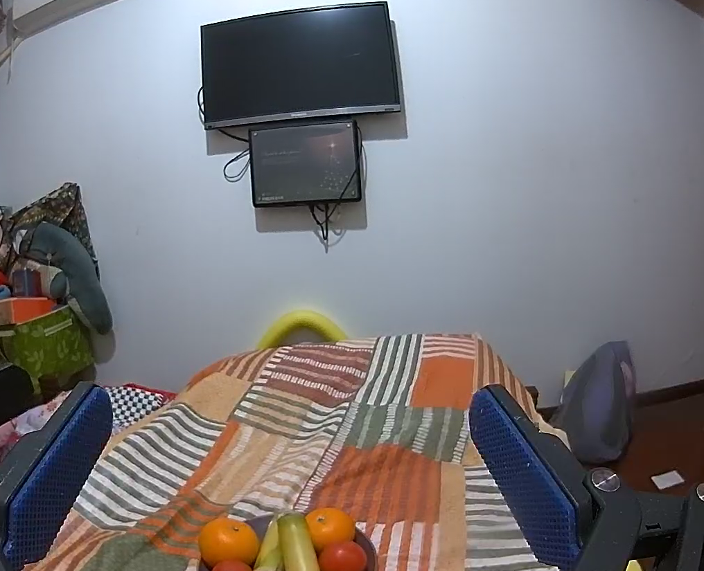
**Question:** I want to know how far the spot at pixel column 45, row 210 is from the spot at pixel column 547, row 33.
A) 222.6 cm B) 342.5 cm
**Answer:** A

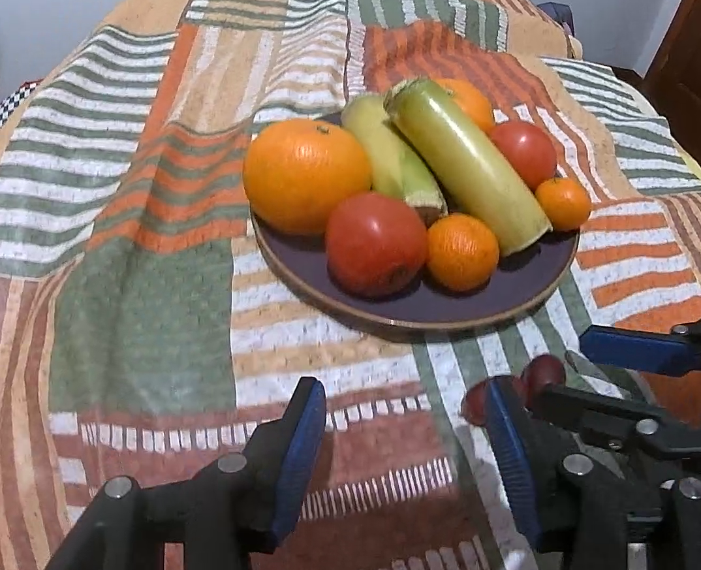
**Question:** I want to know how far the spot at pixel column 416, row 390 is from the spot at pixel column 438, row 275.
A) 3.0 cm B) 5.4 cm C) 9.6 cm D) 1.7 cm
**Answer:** B

